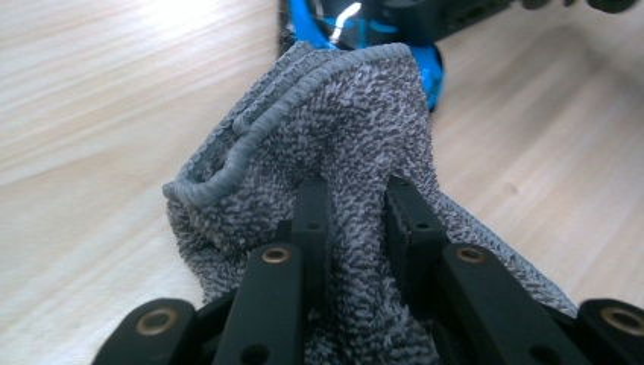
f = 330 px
From this vantage point, how far off is point <480, 137>?
A) 15.4 cm
B) 32.8 cm
A
Can you measure the grey cloth at <334, 137> to point <93, 318>?
A) 9.3 cm
B) 4.3 cm
C) 2.0 cm
D) 0.9 cm
A
Please tell me the depth of the grey cloth at <334, 137> as seen from the camera.
A) 14.9 cm
B) 38.9 cm
C) 9.2 cm
D) 24.1 cm
C
